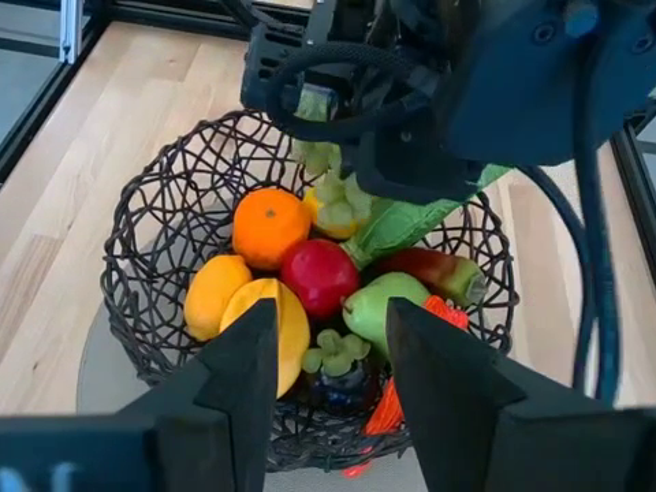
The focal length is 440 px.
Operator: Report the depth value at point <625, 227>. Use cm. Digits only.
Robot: 53.7
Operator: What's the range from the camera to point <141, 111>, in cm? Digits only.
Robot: 54.1
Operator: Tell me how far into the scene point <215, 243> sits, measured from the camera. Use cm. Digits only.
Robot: 43.7
